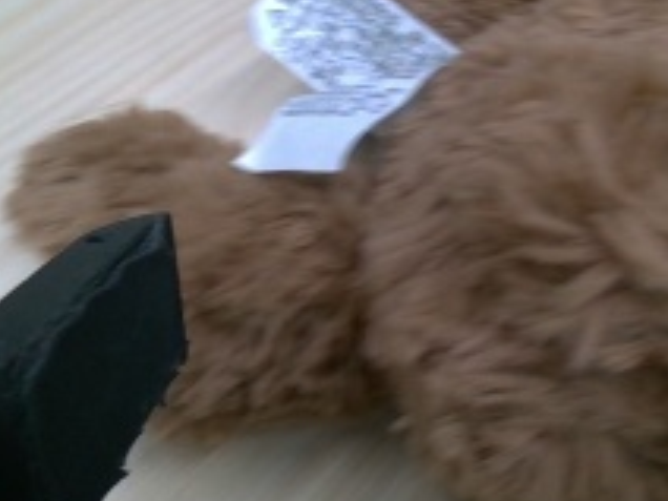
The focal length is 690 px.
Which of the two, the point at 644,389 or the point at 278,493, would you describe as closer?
the point at 644,389

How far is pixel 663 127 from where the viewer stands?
100mm

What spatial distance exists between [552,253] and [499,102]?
3.2cm

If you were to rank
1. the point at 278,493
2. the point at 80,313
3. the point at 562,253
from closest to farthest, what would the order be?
1. the point at 80,313
2. the point at 562,253
3. the point at 278,493

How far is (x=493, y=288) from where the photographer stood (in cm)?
10.2

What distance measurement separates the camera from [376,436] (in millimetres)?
195

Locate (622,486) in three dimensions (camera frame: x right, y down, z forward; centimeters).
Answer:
(4.3, 3.5, 10.0)

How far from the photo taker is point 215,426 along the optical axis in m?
0.164

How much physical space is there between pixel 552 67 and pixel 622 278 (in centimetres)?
4.2

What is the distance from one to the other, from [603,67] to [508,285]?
0.042 m

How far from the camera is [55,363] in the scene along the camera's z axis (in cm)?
7.0

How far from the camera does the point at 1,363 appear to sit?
6.5cm

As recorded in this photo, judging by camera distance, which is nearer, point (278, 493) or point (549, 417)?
point (549, 417)

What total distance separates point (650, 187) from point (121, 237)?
0.243ft

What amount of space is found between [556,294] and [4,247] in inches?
7.05

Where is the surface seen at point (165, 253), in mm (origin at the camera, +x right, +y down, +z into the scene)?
(-22, 0, 95)

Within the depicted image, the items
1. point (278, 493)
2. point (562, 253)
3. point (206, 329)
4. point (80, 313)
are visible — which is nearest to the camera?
point (80, 313)

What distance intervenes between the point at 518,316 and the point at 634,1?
80 mm

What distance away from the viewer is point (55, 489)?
6.9cm

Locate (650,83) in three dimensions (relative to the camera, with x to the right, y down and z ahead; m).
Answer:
(0.052, -0.027, 0.105)

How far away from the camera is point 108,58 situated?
25.7 centimetres

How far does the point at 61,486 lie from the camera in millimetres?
71
